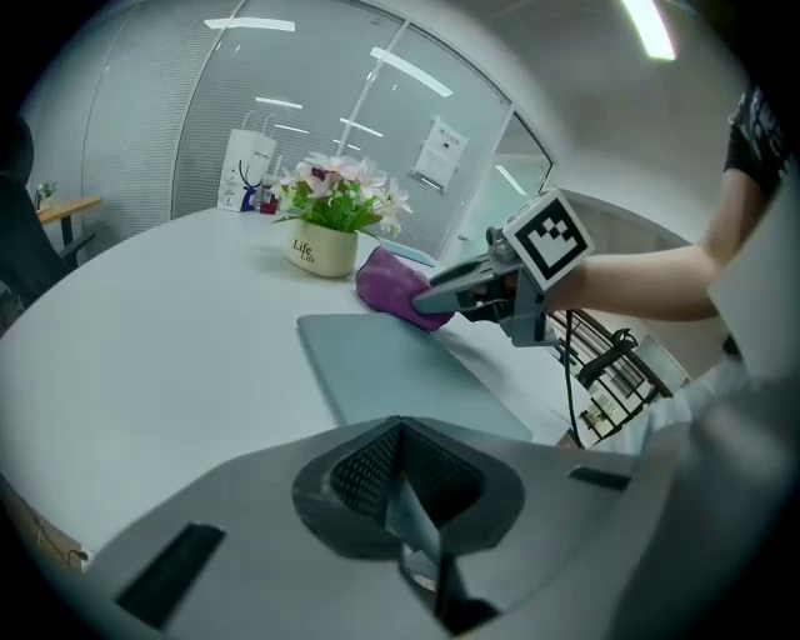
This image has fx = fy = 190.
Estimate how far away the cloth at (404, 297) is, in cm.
25.6
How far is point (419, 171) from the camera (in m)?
1.14
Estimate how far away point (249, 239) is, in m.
0.32
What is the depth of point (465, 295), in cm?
19.0
